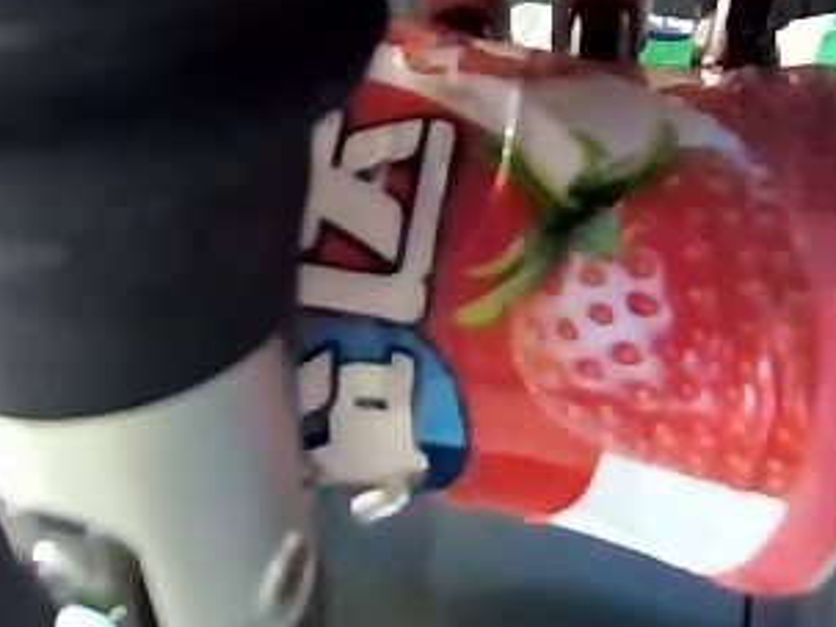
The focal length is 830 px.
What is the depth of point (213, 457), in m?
0.073
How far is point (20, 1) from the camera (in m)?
0.046
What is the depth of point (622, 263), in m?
0.095
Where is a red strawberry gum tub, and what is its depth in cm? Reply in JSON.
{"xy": [605, 299], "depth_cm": 9.5}
